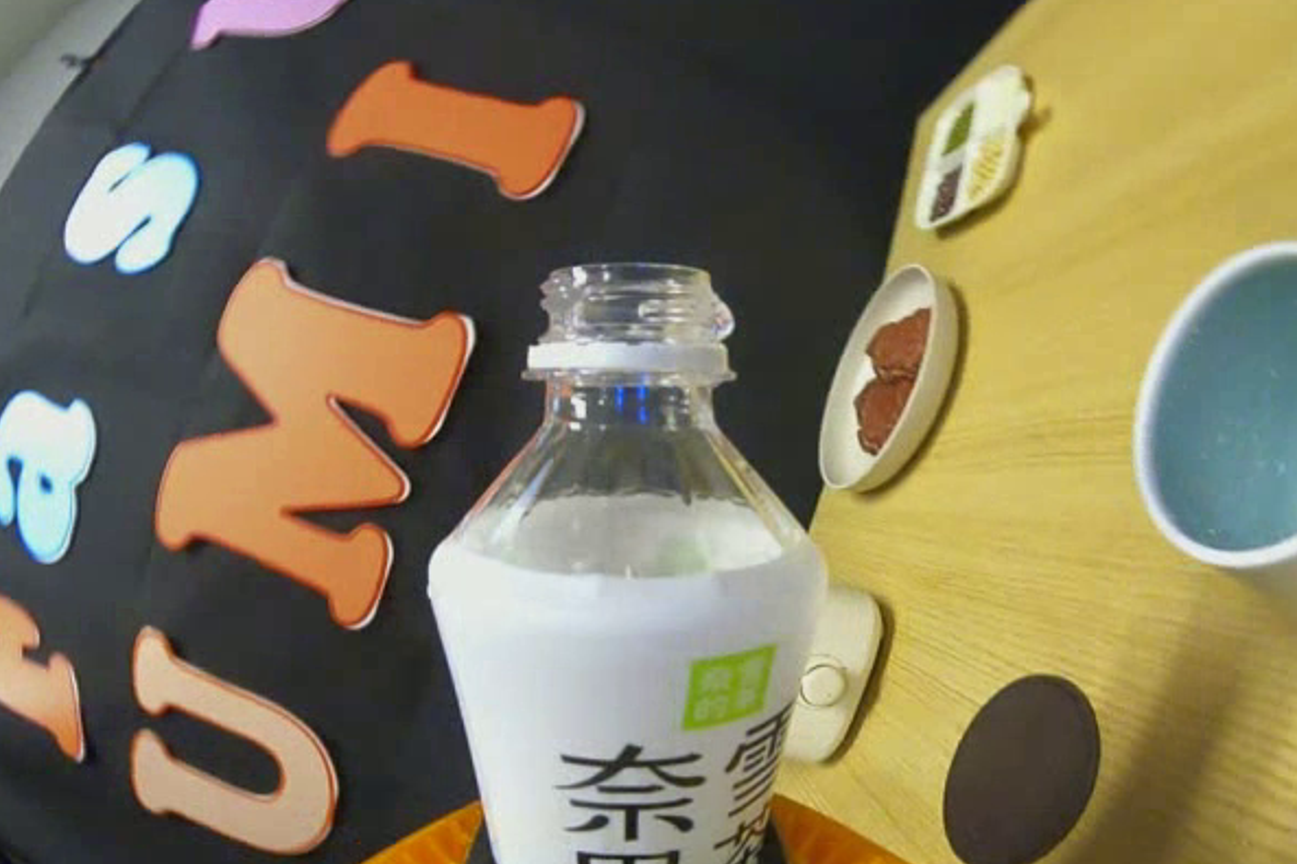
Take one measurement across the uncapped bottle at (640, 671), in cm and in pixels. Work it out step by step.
Actual span ≈ 4.9 cm
Endpoints: (461, 706), (813, 638)
Apparent span = √((813 - 461)² + (706 - 638)²) = 359 px
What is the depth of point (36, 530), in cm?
70.1
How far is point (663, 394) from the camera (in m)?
0.095
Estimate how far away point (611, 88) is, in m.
0.695
